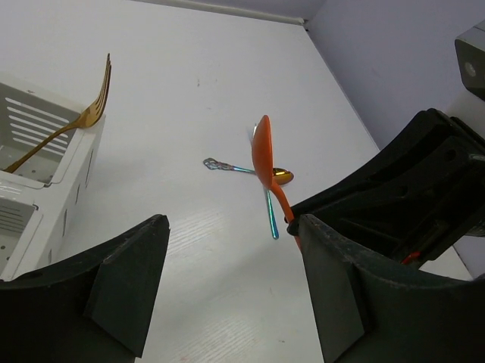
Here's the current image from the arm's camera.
Input: Facing the camera, which way do I nudge the gold fork at x=92, y=115 so it gets nearer the orange spoon at x=261, y=151, my left or right?
Output: left
Input: Should the camera swing right or left to carry the gold fork at x=92, y=115 away from the centre of the view?
Output: right
